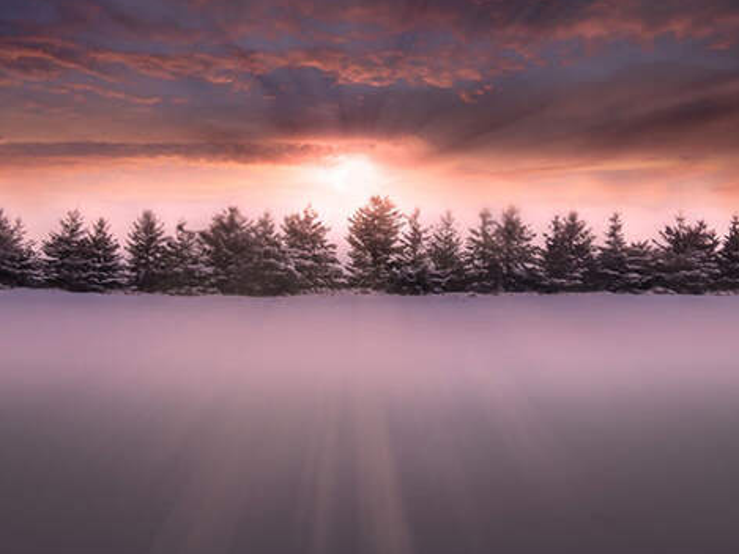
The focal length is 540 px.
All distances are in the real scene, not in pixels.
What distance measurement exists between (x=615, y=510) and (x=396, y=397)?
363cm

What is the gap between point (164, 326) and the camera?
1535cm

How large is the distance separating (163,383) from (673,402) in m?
7.10

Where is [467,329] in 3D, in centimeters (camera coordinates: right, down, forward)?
(273, 147, 1525)

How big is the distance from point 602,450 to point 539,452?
603mm

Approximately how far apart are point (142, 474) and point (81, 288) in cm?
2801

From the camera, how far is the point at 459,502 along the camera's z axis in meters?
4.24

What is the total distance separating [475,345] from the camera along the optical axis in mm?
12168

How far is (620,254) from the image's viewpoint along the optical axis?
1247 inches

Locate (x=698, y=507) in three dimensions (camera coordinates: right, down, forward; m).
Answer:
(2.45, 1.72, 4.14)

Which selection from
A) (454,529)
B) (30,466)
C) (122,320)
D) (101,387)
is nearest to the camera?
(454,529)

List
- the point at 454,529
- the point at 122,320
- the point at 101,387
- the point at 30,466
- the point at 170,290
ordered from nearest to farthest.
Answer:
the point at 454,529, the point at 30,466, the point at 101,387, the point at 122,320, the point at 170,290

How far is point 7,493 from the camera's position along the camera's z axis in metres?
4.23

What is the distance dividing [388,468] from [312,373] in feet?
13.7

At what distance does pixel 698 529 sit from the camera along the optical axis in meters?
3.82

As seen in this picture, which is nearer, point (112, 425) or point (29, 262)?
point (112, 425)

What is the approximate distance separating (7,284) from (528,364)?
30.6 m

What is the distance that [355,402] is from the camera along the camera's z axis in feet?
23.4

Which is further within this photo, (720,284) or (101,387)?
(720,284)

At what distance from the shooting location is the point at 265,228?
92.6 ft

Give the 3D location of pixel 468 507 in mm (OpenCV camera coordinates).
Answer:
(748, 1742, 4159)

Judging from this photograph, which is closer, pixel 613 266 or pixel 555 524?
pixel 555 524

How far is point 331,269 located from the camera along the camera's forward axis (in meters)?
29.8
